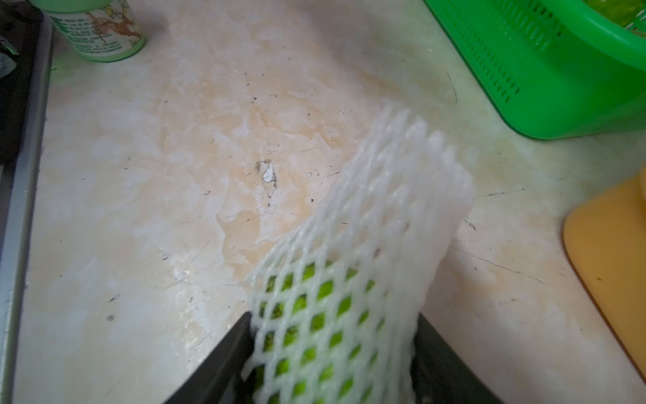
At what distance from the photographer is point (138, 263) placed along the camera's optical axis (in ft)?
0.481

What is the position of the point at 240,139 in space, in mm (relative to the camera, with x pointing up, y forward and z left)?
(47, 196, 73)

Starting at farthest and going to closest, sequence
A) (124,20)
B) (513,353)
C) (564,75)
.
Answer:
(124,20) > (564,75) > (513,353)

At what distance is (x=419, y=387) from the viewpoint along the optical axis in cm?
8.0

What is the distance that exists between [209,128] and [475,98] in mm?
272

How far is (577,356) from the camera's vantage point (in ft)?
0.473

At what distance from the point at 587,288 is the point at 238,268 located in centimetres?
24.2

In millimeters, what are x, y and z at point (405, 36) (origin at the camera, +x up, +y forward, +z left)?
(190, 284, -100)

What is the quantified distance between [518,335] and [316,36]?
320 millimetres

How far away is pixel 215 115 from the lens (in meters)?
0.205

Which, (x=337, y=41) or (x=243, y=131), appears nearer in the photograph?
(x=243, y=131)

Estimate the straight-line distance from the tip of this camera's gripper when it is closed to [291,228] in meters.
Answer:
0.081

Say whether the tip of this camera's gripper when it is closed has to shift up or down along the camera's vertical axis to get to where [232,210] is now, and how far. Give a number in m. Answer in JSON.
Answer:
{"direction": "up", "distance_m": 0.043}

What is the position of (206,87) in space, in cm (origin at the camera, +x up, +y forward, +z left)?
(10.1, 21.9, 11.5)

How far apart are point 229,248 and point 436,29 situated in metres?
0.349

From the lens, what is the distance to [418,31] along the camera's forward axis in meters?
0.292

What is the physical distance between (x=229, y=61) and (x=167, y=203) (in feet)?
0.513

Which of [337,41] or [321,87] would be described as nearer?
[321,87]

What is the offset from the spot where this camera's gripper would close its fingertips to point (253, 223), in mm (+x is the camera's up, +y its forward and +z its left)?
(34, 69, 53)

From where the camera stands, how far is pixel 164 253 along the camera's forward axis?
15.1 cm

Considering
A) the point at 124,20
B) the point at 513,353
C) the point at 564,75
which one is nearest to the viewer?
the point at 513,353

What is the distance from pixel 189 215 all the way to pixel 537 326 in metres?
0.249

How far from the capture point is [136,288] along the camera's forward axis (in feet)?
0.460

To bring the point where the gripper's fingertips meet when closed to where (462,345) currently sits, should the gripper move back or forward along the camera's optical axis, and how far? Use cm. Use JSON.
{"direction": "forward", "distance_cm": 4.7}

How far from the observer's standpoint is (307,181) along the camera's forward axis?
0.601ft

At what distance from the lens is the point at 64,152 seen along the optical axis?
0.577ft
